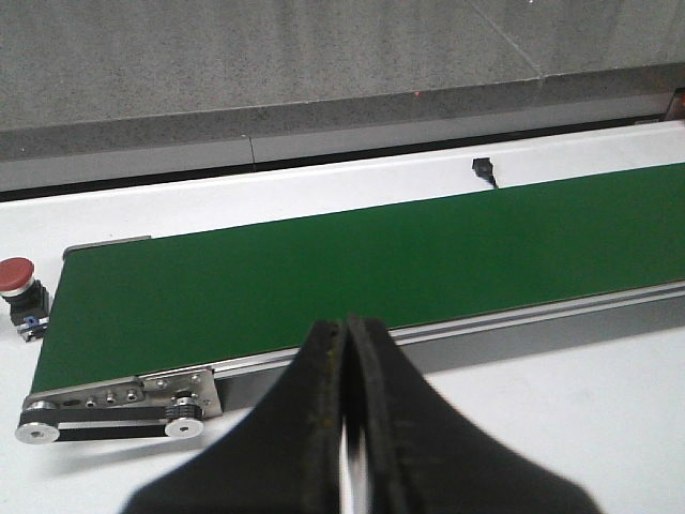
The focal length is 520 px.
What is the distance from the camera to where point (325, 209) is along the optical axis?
2.056ft

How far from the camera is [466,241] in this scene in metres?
0.481

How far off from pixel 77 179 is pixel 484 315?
518 millimetres

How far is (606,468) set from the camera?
398 mm

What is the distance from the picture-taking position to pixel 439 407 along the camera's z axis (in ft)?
0.264

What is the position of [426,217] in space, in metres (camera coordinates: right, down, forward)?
(0.080, -0.015, 0.506)

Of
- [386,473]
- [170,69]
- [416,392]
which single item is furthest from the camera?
[170,69]

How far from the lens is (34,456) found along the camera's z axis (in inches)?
16.33

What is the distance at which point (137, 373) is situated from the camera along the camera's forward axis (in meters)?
0.388

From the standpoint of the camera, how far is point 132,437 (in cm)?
39.3

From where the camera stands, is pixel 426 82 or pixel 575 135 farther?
pixel 575 135

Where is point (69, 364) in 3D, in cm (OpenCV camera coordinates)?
(-20.5, 9.8, 39.5)

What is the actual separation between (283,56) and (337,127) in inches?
5.66

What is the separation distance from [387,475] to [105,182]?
2.232ft

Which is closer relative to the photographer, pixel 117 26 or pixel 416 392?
pixel 416 392

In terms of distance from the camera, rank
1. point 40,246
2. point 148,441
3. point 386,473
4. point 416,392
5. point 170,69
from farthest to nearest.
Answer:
point 170,69
point 40,246
point 148,441
point 416,392
point 386,473

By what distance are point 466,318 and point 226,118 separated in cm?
37.3

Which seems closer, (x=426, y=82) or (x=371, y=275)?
(x=371, y=275)

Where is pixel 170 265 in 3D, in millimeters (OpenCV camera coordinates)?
(-154, 28, 469)

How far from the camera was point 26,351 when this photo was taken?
489 mm

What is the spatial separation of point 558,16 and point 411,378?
855mm

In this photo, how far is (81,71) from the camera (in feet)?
2.271

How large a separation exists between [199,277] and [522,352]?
0.295 metres
